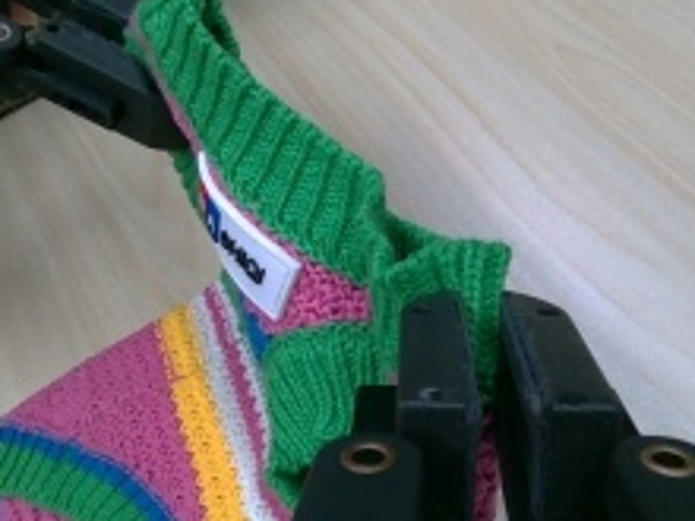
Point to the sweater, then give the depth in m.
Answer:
(263, 175), 0.140 m

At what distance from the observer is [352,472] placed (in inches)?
2.61

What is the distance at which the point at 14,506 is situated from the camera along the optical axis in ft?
0.769

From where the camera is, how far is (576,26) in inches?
11.92

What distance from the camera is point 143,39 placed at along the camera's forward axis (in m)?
0.172

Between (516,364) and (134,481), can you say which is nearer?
(516,364)

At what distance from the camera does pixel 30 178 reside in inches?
13.18

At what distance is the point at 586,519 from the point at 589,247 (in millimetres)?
186

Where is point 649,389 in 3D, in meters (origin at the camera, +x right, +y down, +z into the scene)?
(0.097, 0.042, 0.212)

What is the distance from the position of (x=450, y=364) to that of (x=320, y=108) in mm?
248

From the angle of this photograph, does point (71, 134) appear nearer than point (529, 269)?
No

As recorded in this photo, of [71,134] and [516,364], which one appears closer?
[516,364]

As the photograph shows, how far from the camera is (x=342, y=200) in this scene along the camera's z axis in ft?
0.432

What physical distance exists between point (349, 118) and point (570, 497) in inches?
9.90

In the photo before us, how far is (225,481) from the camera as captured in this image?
0.724 feet

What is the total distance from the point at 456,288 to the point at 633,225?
0.164 m

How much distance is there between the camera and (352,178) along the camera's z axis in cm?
13.2

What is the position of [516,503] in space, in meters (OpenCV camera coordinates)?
(0.021, 0.030, 0.081)
